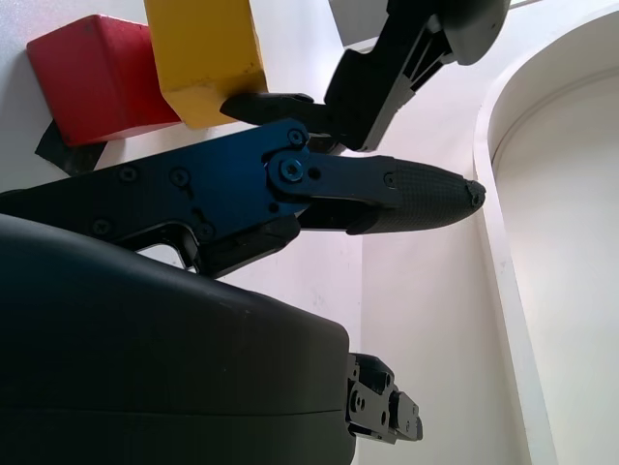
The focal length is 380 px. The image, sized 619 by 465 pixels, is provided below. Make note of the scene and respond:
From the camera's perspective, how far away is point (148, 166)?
7.5cm

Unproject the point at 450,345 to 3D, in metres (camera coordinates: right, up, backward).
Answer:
(0.161, -0.136, -0.461)

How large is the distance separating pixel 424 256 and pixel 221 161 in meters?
0.478

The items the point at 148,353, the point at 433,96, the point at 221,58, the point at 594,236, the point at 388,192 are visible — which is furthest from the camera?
the point at 433,96

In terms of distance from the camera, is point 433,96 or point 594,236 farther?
point 433,96

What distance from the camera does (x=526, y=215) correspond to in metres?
0.570

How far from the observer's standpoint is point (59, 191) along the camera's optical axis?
0.068 meters

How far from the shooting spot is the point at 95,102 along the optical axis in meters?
0.162

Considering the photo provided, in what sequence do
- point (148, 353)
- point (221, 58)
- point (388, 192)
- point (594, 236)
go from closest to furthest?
point (148, 353) < point (388, 192) < point (221, 58) < point (594, 236)

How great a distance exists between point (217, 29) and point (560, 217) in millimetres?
562

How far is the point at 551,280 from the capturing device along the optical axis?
51.8 centimetres

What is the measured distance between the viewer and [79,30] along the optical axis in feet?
0.496

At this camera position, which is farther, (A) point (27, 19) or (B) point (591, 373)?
(B) point (591, 373)

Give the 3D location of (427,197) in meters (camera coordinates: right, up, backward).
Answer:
(0.028, 0.009, -0.096)

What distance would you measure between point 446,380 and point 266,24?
0.441 m

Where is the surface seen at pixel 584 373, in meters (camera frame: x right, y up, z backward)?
(0.327, -0.171, -0.460)

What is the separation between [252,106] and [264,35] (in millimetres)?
256

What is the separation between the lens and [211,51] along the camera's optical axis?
15.1cm

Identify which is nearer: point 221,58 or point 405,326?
point 221,58

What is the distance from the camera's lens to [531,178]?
0.591 meters

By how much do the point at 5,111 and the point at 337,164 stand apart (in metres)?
0.152

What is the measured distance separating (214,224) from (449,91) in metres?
0.734

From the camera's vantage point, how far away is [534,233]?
55.4 cm
